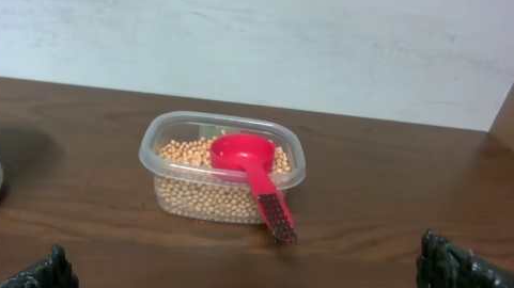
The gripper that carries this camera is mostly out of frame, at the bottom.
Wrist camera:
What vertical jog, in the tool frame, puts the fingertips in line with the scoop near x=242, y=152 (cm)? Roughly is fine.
Shift 7 centimetres down.
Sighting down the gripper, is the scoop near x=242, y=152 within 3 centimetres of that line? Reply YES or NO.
NO.
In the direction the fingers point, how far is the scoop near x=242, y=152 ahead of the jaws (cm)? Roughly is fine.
About 25 centimetres, forward only.
